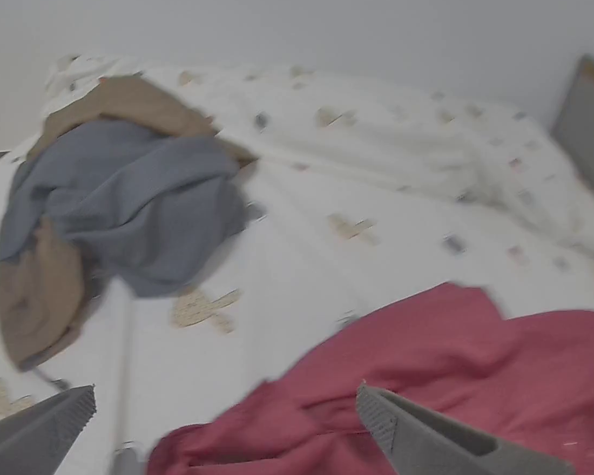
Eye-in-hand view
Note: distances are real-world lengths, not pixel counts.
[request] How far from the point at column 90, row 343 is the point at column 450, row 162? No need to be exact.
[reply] 26 in
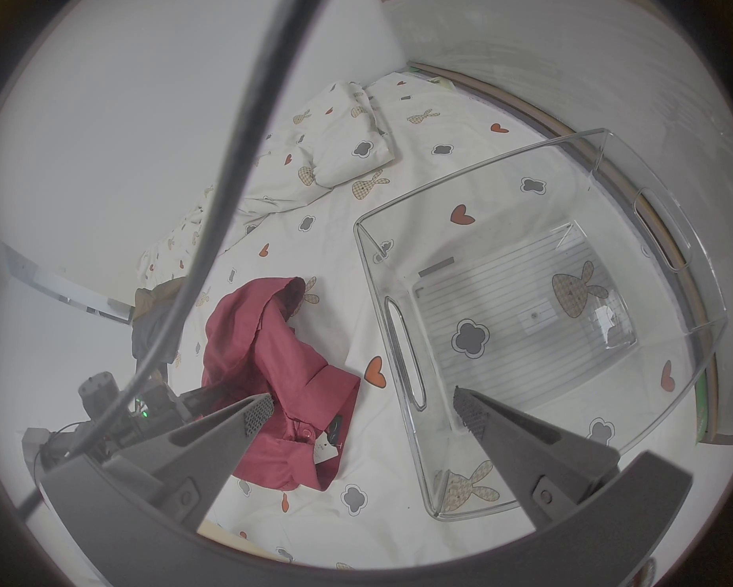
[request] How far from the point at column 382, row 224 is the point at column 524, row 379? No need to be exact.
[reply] 9 in
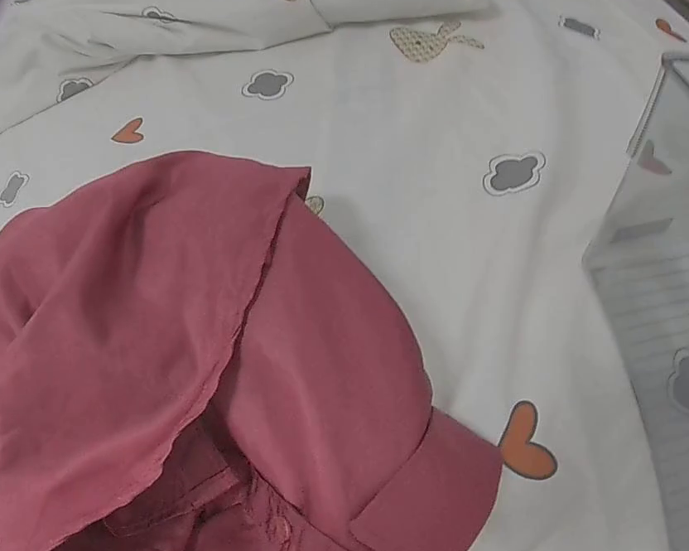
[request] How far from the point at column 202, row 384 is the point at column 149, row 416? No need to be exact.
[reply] 1 in
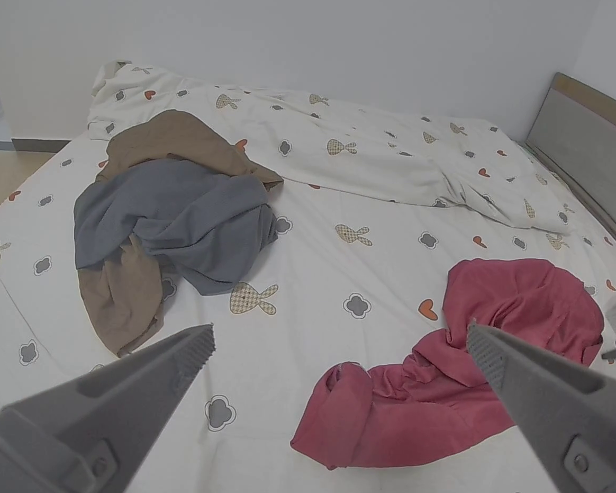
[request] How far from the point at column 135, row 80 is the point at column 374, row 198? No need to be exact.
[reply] 36 in
